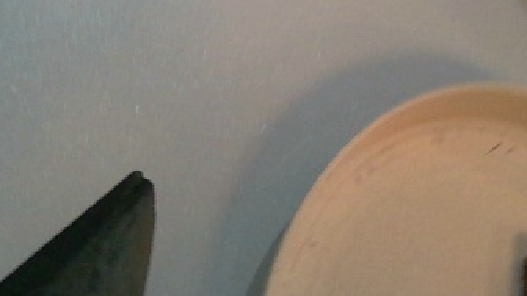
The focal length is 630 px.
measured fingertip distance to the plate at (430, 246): 18.0 centimetres.
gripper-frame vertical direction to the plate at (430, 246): Down.
